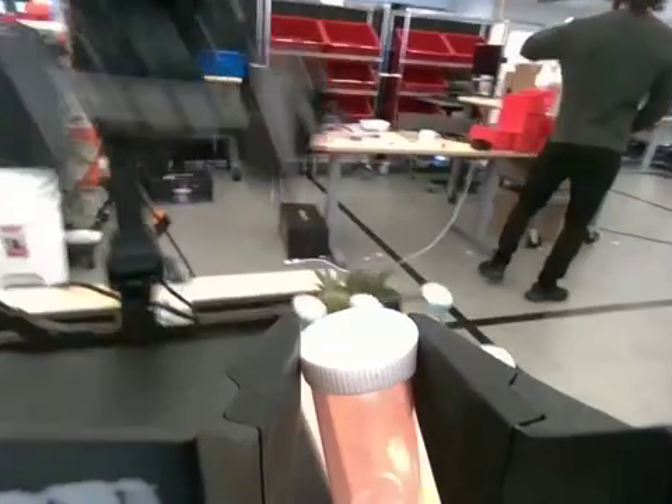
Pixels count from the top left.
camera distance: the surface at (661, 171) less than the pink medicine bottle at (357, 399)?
No
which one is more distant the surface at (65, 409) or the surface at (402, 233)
The surface at (402, 233)
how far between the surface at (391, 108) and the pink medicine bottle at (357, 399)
~493 centimeters
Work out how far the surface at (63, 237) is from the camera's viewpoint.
~234 centimeters
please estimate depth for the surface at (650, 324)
~266 centimeters
